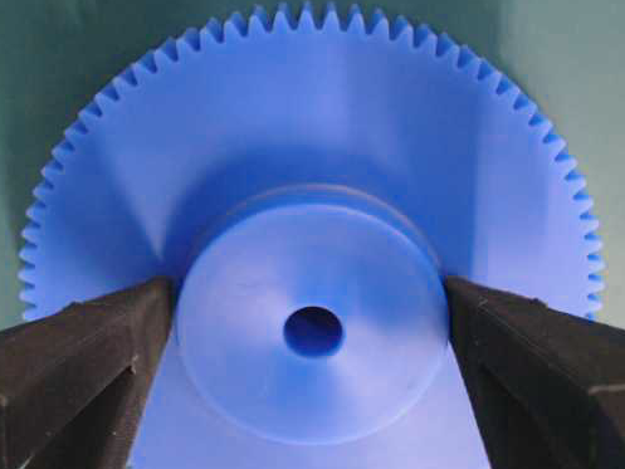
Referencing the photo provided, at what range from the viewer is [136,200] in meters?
0.164

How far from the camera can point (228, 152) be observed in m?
0.160

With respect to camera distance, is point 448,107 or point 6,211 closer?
point 448,107

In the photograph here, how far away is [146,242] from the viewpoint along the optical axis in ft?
0.547

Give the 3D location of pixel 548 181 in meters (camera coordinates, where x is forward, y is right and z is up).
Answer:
(0.162, 0.048, 0.011)

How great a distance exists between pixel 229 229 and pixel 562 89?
0.075 metres

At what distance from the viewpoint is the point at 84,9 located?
16.1 cm

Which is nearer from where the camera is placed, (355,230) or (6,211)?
(355,230)

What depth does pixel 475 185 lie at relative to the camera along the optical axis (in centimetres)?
16.2

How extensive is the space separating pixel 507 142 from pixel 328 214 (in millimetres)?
39

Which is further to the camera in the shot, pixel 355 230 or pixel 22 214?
pixel 22 214

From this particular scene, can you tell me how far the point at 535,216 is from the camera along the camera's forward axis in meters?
0.165

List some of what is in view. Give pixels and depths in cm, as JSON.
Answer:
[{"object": "large gear", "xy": [322, 180], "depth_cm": 16.1}]

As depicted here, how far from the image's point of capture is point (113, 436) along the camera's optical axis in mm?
135

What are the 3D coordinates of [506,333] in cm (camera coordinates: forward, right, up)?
(12.0, 2.9, -1.5)

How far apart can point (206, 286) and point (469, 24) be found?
75mm

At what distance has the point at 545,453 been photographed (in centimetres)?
12.8

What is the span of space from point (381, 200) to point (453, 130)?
2.0 centimetres
